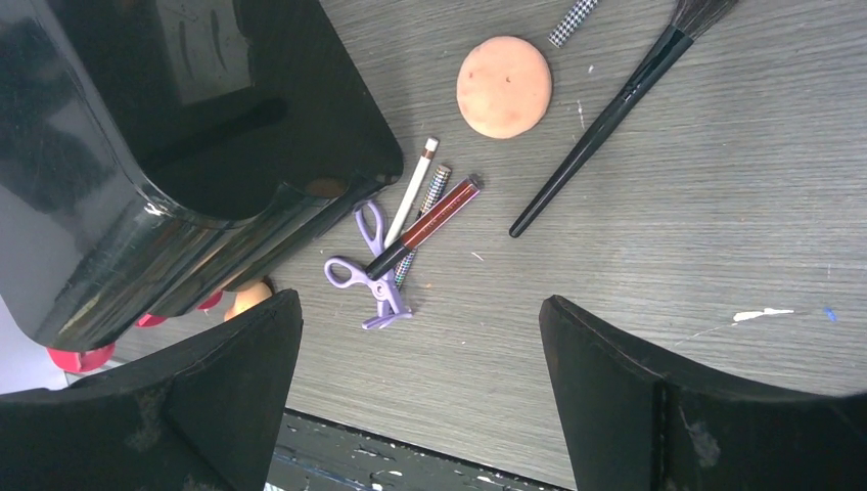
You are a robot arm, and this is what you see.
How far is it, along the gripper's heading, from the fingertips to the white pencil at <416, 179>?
15.8 centimeters
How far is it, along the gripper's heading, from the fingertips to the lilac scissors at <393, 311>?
10.4 centimeters
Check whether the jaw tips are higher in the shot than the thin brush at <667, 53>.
No
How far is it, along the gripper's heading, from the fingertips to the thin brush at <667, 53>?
13.9 centimeters
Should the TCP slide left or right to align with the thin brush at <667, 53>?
Right
